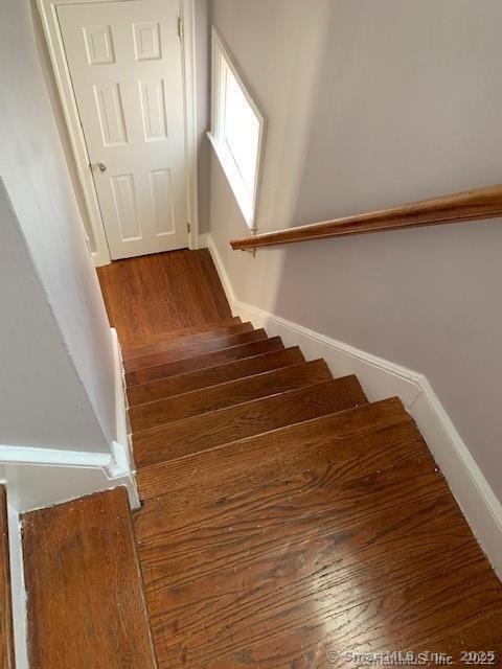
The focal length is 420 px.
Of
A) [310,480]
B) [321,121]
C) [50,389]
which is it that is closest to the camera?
[50,389]

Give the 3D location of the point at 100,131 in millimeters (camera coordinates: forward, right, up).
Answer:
(2953, -1050, 1423)

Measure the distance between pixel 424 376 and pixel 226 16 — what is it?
226cm

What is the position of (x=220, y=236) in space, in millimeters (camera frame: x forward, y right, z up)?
(3514, -257, 814)

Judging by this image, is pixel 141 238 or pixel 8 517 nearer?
pixel 8 517

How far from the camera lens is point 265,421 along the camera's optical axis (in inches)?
59.6

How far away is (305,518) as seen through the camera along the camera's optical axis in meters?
1.11

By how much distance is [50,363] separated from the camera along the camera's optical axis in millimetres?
681

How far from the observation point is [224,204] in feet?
10.5

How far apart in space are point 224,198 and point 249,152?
0.53 metres

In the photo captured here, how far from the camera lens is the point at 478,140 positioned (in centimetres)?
90

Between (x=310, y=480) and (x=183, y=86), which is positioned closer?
(x=310, y=480)

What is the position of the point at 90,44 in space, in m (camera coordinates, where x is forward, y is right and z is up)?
(2.55, -0.97, 1.75)

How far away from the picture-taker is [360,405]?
1576mm

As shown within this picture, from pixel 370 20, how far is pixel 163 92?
2102mm

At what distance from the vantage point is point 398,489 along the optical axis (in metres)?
1.18

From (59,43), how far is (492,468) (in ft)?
9.93

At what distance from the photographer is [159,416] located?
165 cm

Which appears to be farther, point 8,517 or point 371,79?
point 371,79

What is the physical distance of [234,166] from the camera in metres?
2.85

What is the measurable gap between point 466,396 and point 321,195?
92 cm

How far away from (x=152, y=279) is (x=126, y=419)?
2470 mm

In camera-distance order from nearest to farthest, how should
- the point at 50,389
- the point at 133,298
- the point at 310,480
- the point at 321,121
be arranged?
the point at 50,389
the point at 310,480
the point at 321,121
the point at 133,298
